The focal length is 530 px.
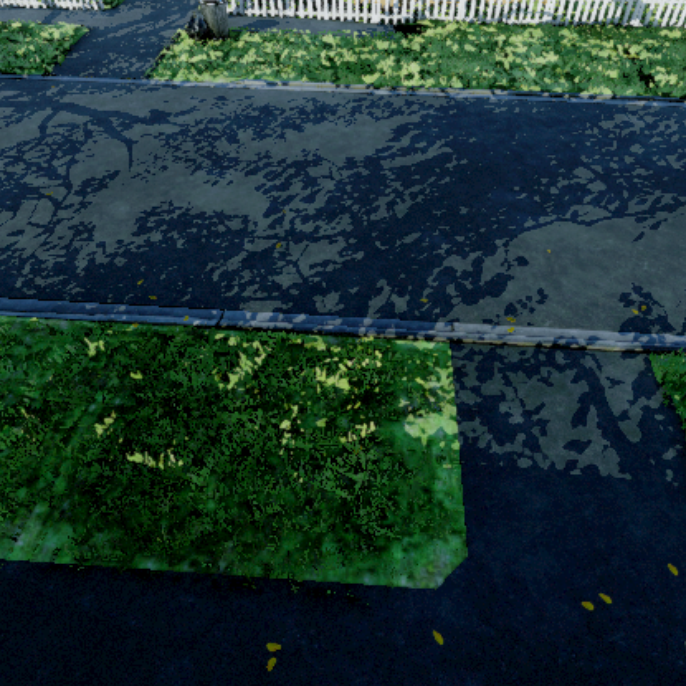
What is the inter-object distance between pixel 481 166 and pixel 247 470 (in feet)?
21.3

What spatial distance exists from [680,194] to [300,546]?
26.0ft

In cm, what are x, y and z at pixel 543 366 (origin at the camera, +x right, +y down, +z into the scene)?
(225, 25, 586)

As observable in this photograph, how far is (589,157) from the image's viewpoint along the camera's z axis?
29.3ft

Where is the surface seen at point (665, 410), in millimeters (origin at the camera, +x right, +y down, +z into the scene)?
(3356, 696, 5399)

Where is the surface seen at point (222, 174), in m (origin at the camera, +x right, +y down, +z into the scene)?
(-1.96, -2.78, 8.62)

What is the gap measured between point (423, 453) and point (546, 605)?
158cm

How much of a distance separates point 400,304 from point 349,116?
525 centimetres

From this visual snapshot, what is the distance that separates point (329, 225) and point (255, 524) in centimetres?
449

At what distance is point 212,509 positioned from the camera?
15.6 feet

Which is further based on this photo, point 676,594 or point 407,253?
point 407,253

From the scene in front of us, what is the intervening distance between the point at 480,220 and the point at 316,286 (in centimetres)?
278

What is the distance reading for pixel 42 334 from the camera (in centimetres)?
631

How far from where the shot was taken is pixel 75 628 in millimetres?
4141

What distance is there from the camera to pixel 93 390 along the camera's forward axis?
570 cm

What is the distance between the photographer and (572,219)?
7.73 metres

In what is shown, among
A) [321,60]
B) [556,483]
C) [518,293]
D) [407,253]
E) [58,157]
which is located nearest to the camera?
[556,483]

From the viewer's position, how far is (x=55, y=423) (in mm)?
5320

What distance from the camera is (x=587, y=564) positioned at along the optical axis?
4.35m

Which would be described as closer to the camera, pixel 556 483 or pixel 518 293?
pixel 556 483

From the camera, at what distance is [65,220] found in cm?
781

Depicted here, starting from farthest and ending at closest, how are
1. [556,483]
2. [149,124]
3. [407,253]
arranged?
[149,124], [407,253], [556,483]
